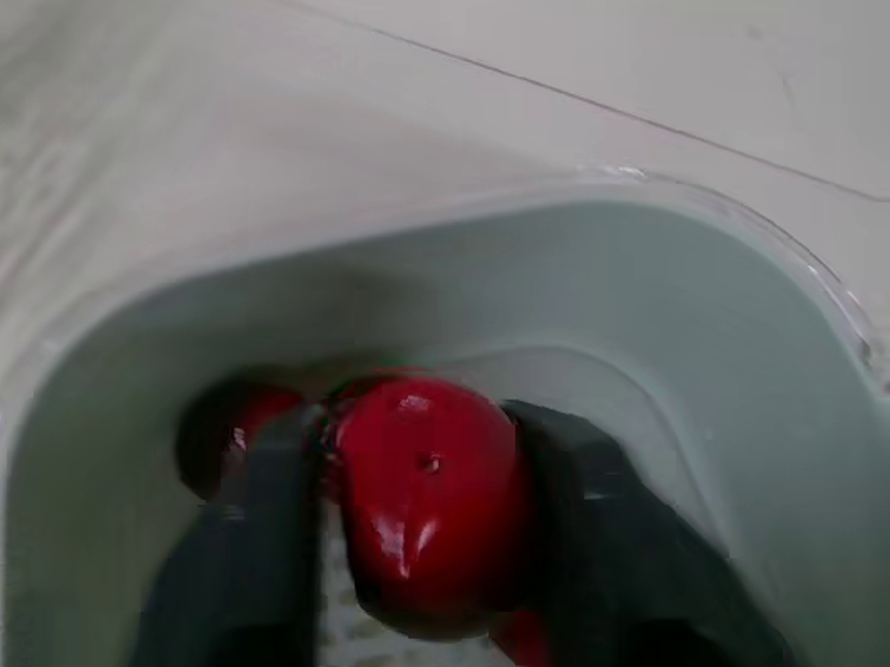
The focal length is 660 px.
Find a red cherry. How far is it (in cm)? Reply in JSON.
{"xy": [434, 492], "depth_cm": 7.5}
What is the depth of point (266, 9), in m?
0.251
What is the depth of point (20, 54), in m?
0.246
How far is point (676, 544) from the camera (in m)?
0.063
